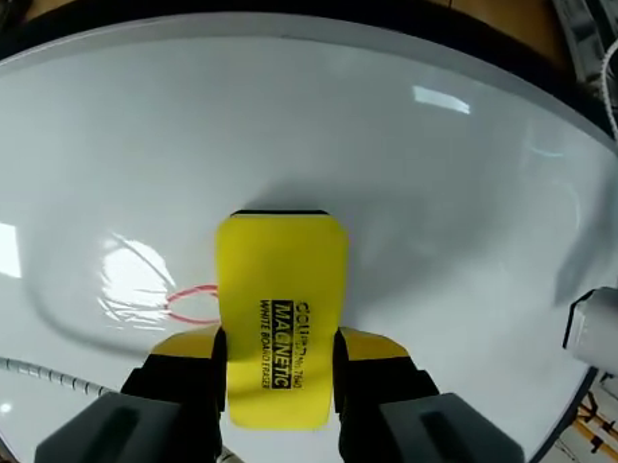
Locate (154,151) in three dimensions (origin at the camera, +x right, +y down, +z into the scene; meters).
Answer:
(-0.076, -0.039, 0.121)

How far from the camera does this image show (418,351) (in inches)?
6.19

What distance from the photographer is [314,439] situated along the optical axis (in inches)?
6.33

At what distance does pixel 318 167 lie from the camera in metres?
0.132

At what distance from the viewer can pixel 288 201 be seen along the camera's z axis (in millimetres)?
132

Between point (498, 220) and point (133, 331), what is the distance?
228 mm

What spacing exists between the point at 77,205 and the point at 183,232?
0.069 meters

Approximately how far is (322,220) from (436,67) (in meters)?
0.117

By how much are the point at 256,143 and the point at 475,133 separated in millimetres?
125

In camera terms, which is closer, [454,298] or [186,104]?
[186,104]

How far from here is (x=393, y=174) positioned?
0.136 metres

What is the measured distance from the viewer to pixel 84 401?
5.39 inches

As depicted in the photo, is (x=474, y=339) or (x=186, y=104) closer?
(x=186, y=104)

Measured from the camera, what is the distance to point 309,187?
133 millimetres

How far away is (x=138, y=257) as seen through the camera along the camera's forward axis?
128 mm

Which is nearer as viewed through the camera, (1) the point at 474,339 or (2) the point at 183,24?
(2) the point at 183,24

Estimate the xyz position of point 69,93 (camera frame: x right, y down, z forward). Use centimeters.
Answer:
(-14.0, -7.9, 10.7)

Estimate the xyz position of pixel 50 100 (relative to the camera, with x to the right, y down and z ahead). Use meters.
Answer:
(-0.158, -0.078, 0.105)

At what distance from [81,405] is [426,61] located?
1.112 ft

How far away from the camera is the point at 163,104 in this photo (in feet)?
0.386

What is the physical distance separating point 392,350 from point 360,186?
0.079m
